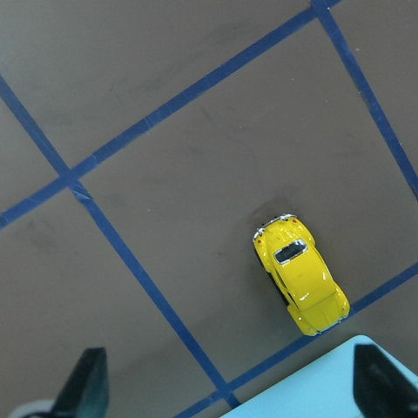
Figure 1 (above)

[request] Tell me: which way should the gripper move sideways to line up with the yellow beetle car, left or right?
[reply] right
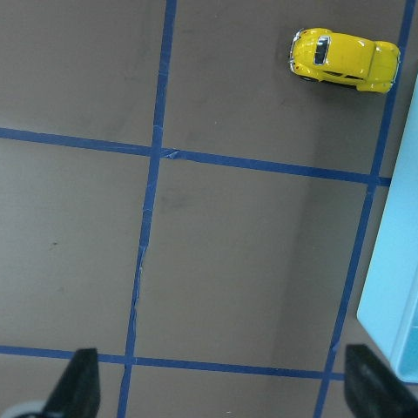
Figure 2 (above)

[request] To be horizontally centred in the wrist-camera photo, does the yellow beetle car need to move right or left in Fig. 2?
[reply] left
